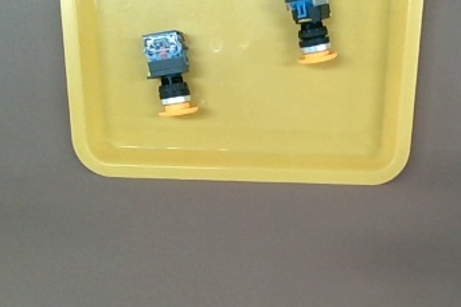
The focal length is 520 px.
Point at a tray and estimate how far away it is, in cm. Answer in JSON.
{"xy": [233, 165], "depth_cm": 52.4}
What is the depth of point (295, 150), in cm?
54.1
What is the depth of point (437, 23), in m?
0.506
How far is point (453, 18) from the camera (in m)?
0.505
